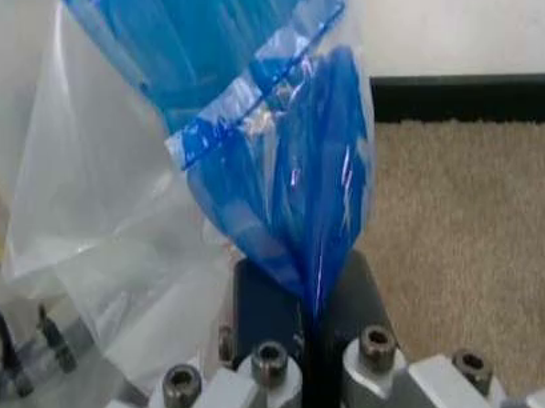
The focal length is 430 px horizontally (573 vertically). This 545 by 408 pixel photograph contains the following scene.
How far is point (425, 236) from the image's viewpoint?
1.551 ft

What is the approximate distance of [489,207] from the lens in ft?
1.599

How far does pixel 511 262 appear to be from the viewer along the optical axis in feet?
1.475

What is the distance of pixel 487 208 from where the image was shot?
486 millimetres

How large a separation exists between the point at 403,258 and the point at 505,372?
0.123m

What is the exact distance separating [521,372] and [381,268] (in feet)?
0.464

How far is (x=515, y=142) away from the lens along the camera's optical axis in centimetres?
53.0

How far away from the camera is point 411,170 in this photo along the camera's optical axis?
1.712 ft

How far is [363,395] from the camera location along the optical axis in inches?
3.51

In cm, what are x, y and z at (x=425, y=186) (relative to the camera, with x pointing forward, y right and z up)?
(50.8, 17.5, 1.5)

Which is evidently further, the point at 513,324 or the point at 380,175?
the point at 380,175

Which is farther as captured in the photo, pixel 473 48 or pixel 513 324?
pixel 473 48

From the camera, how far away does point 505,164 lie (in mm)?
515

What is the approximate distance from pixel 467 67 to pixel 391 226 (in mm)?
166

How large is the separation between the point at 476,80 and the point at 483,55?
0.076 ft

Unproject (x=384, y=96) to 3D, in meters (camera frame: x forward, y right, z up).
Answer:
(0.538, 0.134, 0.096)

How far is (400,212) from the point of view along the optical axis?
49.2 cm

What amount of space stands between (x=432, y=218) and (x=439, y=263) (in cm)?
4.7

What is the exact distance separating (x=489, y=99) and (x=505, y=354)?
23.7 cm

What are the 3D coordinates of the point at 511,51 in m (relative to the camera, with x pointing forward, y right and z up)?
(0.499, 0.263, 0.126)
